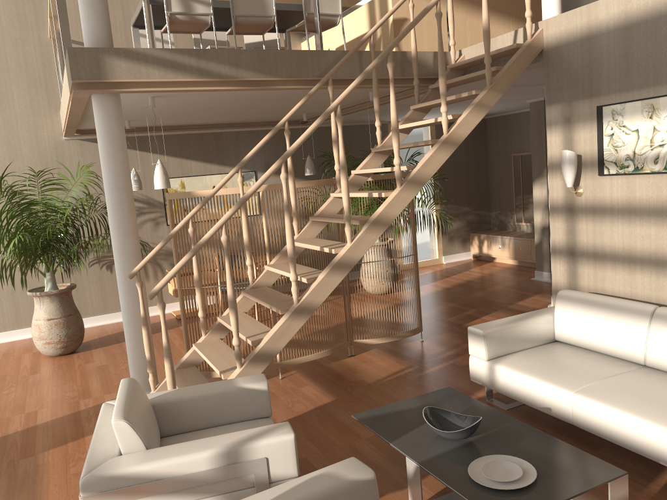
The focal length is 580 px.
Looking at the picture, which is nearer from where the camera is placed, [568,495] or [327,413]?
[568,495]

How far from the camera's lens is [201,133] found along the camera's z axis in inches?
309

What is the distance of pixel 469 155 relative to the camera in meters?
9.84

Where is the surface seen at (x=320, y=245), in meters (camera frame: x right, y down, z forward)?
(-0.10, -0.03, 4.12)

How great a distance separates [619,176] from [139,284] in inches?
137

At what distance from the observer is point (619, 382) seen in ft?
10.6

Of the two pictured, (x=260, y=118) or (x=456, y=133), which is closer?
(x=456, y=133)

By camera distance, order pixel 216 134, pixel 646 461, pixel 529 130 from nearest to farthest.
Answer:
pixel 646 461, pixel 216 134, pixel 529 130

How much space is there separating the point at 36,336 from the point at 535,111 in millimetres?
6514

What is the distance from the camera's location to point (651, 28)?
12.0 ft

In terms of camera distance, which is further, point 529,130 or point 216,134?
point 529,130

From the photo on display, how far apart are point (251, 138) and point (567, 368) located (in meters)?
5.78

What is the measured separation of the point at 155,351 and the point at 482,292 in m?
4.05

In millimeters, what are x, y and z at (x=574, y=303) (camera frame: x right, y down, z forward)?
(1639, 365, 3922)

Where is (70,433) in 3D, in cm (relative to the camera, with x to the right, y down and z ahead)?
(-189, 132, 415)

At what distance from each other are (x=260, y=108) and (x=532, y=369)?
14.2 feet

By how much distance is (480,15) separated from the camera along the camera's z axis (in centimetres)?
669

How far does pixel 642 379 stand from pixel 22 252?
5.67 m

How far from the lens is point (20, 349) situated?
658 centimetres

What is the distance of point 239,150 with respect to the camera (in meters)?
8.09

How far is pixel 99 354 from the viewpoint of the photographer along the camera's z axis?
6.12 metres

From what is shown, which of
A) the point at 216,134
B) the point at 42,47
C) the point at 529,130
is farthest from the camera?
the point at 529,130

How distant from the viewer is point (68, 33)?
4459mm
